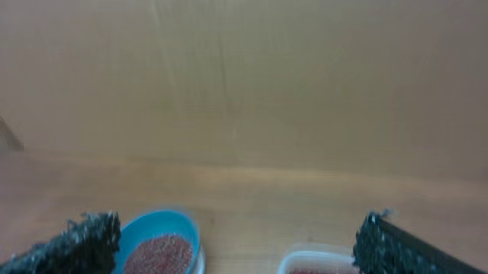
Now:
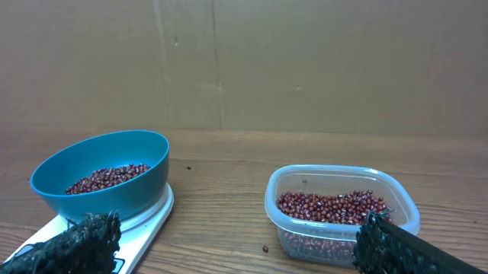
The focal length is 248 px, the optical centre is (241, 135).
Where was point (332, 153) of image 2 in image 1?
[337, 200]
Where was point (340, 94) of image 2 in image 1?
[346, 141]
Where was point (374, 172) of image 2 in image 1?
hidden
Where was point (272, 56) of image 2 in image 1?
[282, 109]
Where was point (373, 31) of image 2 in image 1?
[380, 91]
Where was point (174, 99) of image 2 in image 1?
[192, 140]
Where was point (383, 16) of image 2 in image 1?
[390, 78]
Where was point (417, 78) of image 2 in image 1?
[421, 130]
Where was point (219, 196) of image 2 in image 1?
[240, 258]
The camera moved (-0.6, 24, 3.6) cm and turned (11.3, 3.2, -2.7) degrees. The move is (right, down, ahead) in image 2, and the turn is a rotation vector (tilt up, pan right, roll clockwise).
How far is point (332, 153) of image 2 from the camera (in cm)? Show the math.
In image 1: (337, 200)
Lens distortion: small
Corrected for the turn = (337, 200) rotated by (-11.3, -3.2, 2.7) degrees = (324, 258)
Disparity in y = 258 - 153 = 105 px
Pixels from centre = 258 - 135 = 123 px
Depth = (focal length · move down - pixels from centre · move ahead) / disparity = (248 · 24 - 123 · 3.6) / 105 = (5952 - 442.8) / 105 = 5509.2 / 105 = 52.5 cm
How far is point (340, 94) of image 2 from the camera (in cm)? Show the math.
In image 1: (346, 141)
Lens distortion: small
Corrected for the turn = (346, 141) rotated by (-11.3, -3.2, 2.7) degrees = (331, 195)
Disparity in y = 195 - 94 = 101 px
Pixels from centre = 195 - 135 = 60 px
Depth = (focal length · move down - pixels from centre · move ahead) / disparity = (248 · 24 - 60 · 3.6) / 101 = (5952 - 216) / 101 = 5736 / 101 = 56.8 cm
